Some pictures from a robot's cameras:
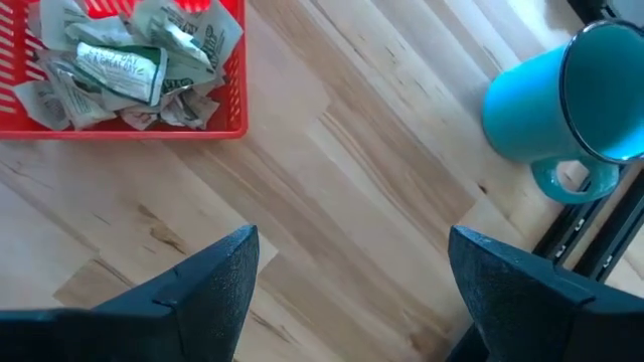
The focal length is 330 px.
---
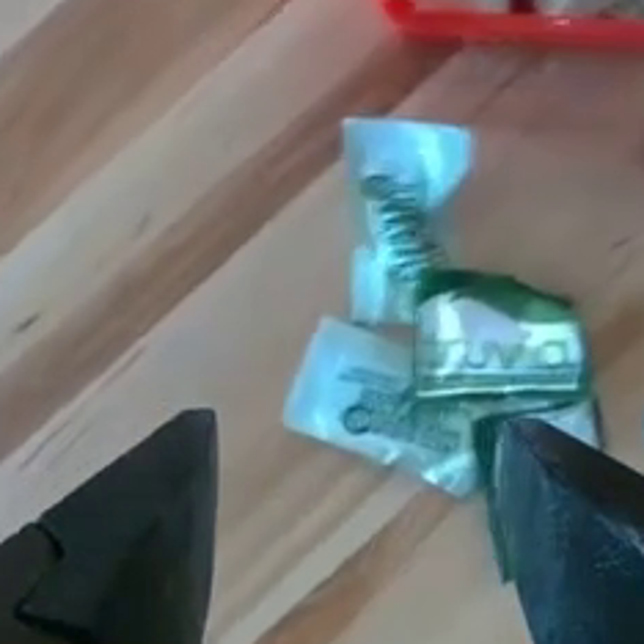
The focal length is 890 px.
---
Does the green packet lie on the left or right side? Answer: right
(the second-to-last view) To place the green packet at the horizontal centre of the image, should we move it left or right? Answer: right
